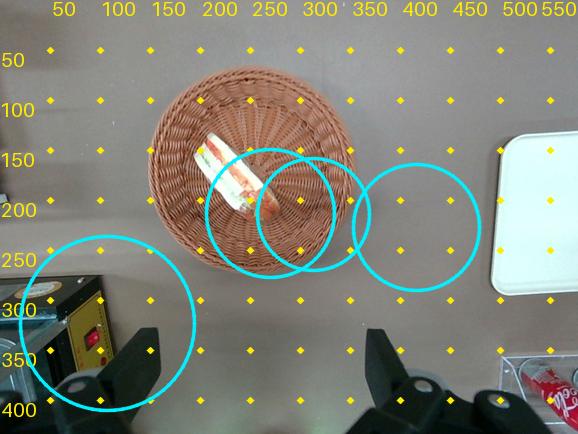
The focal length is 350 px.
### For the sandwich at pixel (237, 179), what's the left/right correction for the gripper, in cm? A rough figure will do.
6 centimetres left.

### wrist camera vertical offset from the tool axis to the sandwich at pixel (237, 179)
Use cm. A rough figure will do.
6 centimetres up.

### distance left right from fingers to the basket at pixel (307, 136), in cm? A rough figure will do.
4 centimetres right.

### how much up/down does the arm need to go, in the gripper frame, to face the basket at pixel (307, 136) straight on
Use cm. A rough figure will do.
12 centimetres up.

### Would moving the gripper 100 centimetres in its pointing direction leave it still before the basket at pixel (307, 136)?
No.

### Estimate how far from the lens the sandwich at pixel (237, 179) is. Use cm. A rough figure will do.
45 centimetres.

